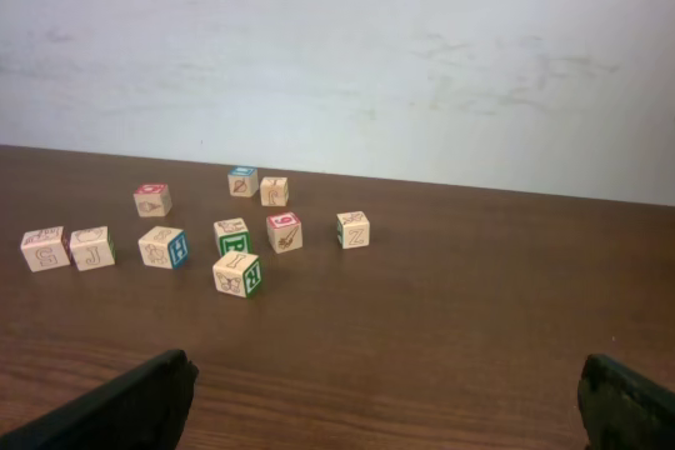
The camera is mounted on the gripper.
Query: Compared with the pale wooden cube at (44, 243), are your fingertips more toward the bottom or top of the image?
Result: Bottom
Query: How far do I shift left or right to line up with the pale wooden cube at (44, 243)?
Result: 325 millimeters to the left
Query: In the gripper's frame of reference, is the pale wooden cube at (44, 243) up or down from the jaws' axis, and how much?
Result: 104 millimeters down
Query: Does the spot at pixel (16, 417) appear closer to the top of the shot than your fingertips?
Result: No
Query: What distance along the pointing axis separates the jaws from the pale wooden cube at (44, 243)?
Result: Approx. 265 millimeters
